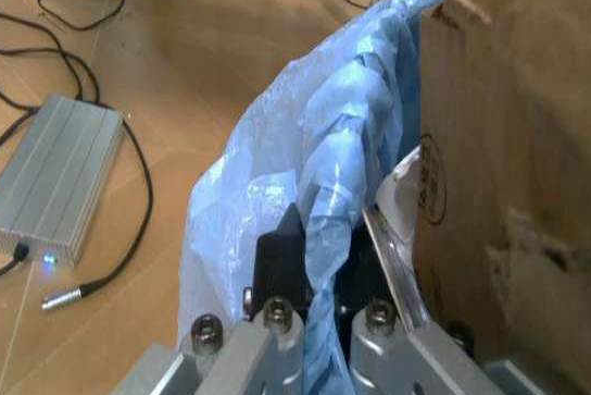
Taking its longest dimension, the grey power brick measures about 9.6 in.
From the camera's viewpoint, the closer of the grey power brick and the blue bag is the blue bag.
